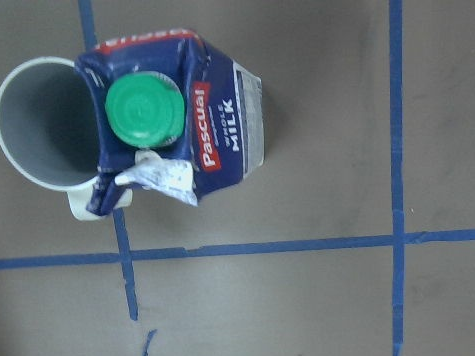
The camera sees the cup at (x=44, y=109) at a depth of 13.4 inches.
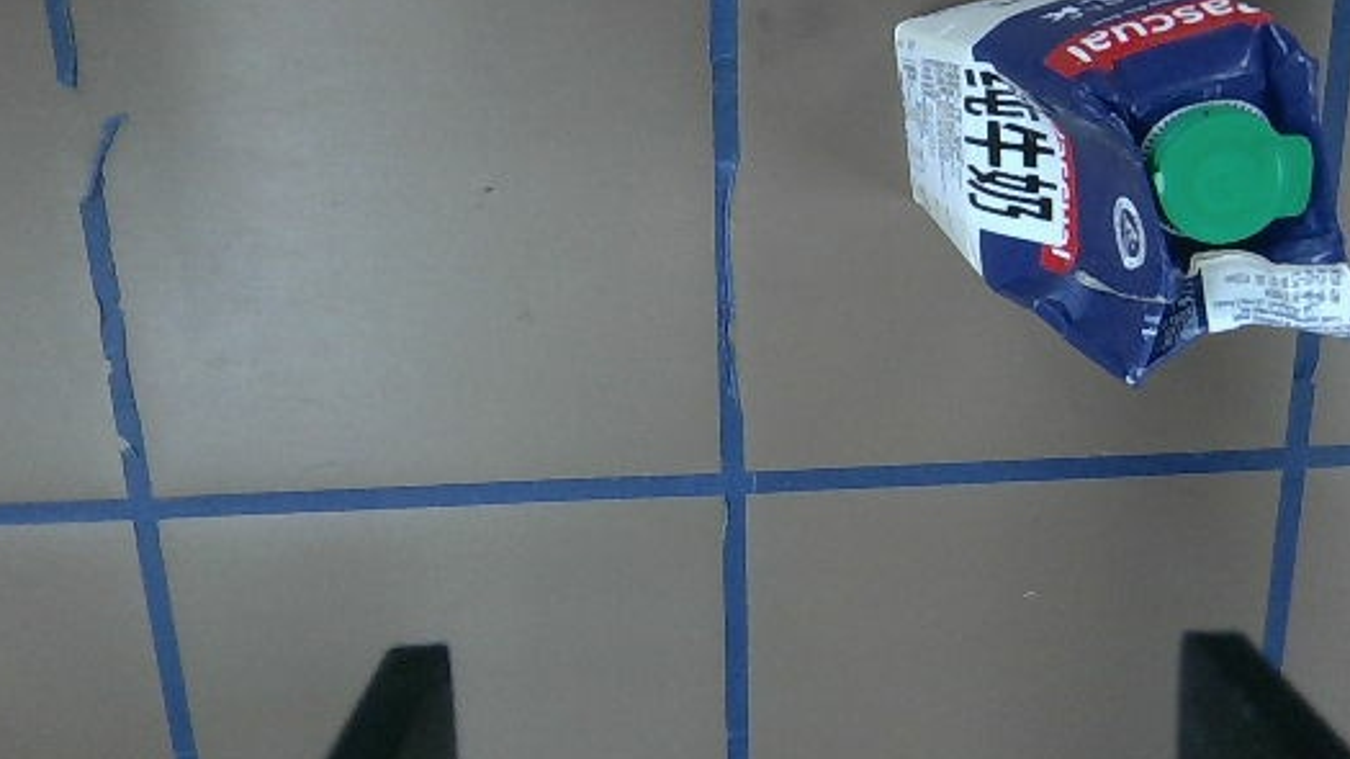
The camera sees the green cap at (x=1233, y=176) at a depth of 10.8 inches.
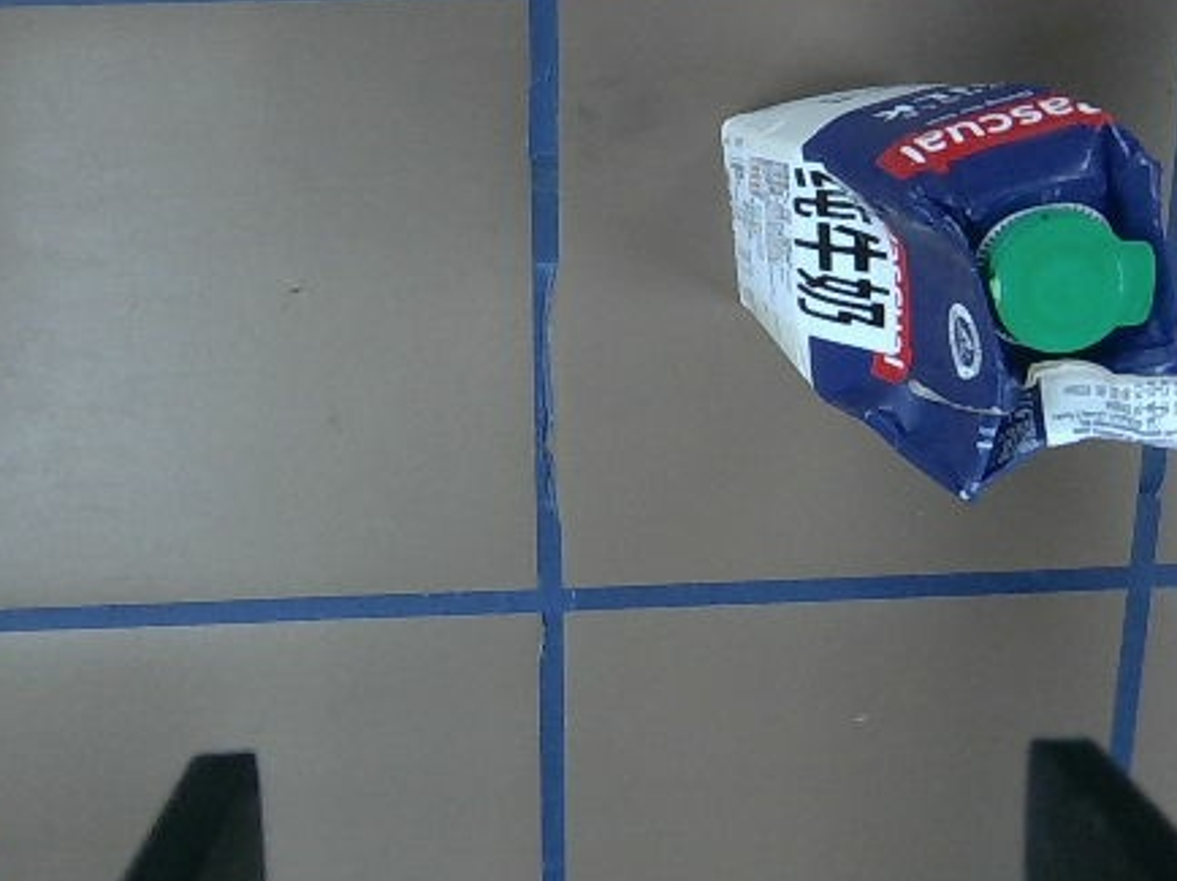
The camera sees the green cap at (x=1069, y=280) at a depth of 10.9 inches.
